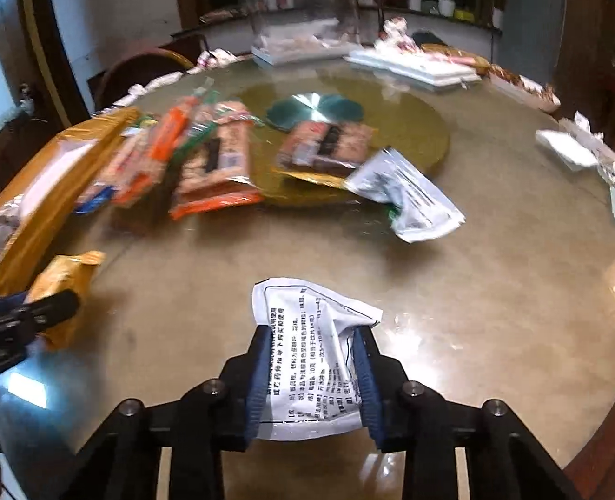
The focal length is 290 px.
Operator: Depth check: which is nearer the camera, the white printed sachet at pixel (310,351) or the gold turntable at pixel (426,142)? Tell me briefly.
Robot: The white printed sachet is the nearer one.
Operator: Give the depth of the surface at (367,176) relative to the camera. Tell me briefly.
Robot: Maybe 190 millimeters.
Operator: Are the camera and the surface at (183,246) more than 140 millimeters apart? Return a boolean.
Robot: True
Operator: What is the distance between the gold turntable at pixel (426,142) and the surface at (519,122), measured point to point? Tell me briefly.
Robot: roughly 267 millimeters
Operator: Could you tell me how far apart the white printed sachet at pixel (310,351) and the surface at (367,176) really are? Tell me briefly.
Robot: 128 millimeters or so.
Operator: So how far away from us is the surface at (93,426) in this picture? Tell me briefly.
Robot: Roughly 130 millimeters from the viewpoint.
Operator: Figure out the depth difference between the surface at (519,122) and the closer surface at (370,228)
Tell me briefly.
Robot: I'd say 125 millimeters.
